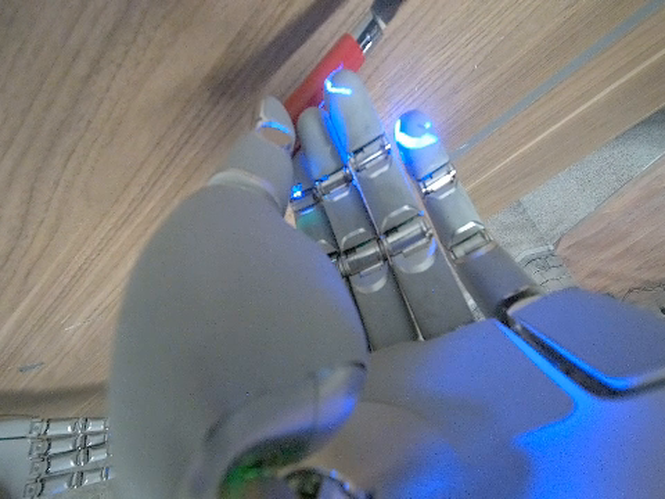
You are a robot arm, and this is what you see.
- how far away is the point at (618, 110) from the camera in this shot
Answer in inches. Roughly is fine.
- 17 inches
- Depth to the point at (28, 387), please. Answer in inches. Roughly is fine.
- 14 inches
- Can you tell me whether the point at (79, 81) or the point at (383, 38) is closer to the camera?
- The point at (79, 81)
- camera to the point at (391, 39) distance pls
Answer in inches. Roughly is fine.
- 8 inches
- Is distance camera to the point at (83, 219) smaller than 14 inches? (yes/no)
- Yes
